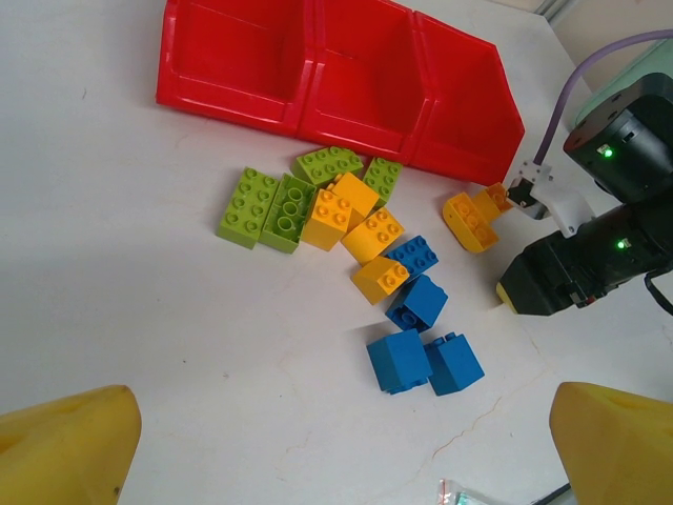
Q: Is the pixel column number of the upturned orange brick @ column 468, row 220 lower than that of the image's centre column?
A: no
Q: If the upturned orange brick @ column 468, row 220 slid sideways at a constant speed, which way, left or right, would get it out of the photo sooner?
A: right
